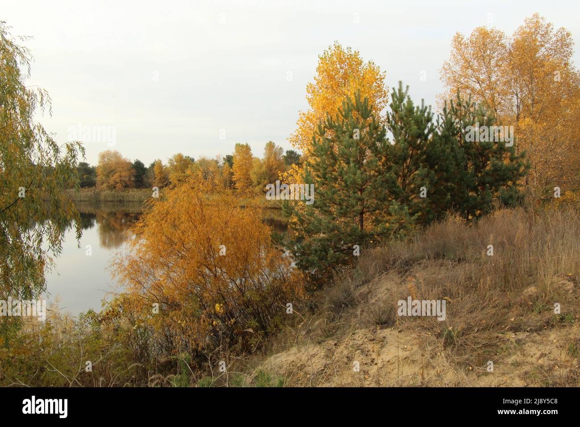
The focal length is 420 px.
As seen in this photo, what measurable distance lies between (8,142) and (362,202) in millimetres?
9171

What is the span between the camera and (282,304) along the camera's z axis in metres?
12.9

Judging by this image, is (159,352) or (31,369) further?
(159,352)

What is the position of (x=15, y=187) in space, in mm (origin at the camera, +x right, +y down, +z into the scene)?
(-5196, -495, 7922)

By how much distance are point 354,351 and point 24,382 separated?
7.16 metres

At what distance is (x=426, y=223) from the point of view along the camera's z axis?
1309cm

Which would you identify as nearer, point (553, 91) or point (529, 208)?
point (529, 208)

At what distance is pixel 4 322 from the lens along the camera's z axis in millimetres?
8469

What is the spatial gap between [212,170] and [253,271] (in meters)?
4.27

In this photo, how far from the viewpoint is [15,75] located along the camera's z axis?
27.7 feet

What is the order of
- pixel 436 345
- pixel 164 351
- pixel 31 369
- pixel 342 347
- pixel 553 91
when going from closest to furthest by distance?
pixel 436 345 < pixel 342 347 < pixel 31 369 < pixel 164 351 < pixel 553 91

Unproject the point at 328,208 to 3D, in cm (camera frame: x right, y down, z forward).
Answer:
(124, -16, 1343)

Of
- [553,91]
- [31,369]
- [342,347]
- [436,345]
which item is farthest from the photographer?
[553,91]

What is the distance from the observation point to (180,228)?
12.9 m

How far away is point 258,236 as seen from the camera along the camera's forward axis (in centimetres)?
1386

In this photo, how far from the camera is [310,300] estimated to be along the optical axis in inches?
467

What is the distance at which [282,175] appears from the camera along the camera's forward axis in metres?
24.0

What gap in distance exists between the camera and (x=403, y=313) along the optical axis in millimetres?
7863

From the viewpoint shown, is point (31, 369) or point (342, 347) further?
point (31, 369)

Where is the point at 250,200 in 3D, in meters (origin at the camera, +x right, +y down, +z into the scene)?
(-1.35, -0.44, 14.50)

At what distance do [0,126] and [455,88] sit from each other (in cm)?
2591

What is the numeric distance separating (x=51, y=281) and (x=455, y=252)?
21.1 meters

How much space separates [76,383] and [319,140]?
9782 mm
